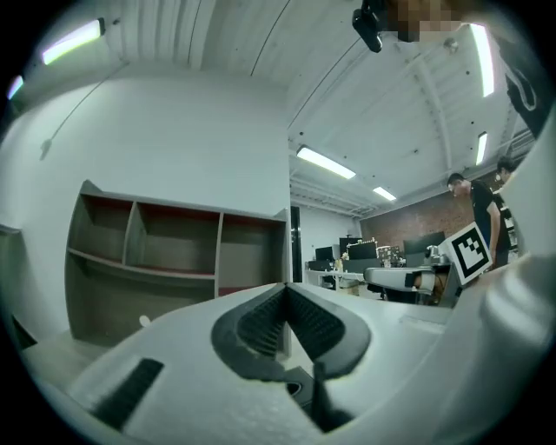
camera to the surface at x=264, y=153 longer than camera to the surface at x=177, y=255? (Y/N)
Answer: Y
Has the surface at x=233, y=267 got more than 40 cm of space between it and the camera? (Y/N)
Answer: Y
Depth comparison between the surface at x=327, y=124 and the surface at x=280, y=227: which is farther?
Answer: the surface at x=327, y=124
what depth is the surface at x=309, y=163 at
[cm]
Answer: around 243.6 cm
